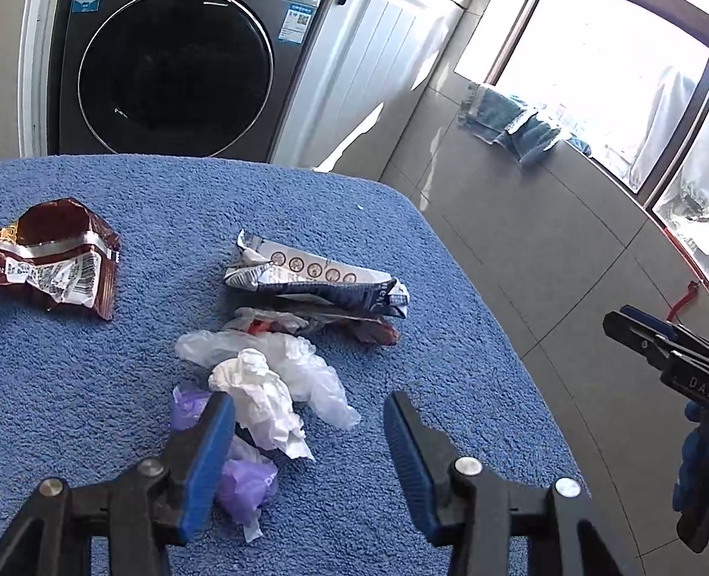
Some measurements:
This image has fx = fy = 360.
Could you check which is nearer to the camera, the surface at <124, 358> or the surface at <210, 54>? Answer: surface at <124, 358>
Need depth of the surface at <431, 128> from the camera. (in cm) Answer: 99.2
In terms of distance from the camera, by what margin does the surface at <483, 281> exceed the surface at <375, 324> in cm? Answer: 61.9
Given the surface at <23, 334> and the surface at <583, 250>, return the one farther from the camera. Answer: surface at <583, 250>
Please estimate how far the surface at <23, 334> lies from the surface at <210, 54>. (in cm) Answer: 75.9
